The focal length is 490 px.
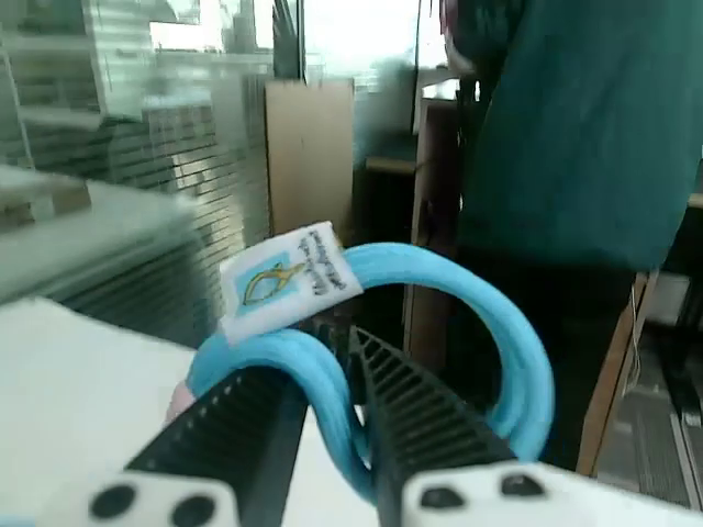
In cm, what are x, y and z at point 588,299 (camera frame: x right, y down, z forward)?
(42.9, 6.7, 94.7)

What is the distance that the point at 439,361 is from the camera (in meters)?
1.42

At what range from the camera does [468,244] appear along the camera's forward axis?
1014 mm

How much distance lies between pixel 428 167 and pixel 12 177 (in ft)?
2.87

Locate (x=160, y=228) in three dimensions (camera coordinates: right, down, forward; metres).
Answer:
(-0.388, -0.067, 0.952)

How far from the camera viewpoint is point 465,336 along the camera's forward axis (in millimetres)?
1077

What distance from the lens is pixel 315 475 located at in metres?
0.44

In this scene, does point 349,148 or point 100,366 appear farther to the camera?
point 349,148

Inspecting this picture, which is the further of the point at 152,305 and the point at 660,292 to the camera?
the point at 660,292

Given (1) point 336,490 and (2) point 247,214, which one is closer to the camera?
(1) point 336,490

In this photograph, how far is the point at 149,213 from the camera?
3.034 ft

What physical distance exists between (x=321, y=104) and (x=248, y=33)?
0.36 meters

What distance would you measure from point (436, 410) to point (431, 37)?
2369mm

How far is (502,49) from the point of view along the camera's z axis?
34.96 inches

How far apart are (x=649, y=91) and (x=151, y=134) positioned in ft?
2.79

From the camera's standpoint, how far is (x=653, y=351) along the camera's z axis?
206.7 cm

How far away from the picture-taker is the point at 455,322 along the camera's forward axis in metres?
1.09

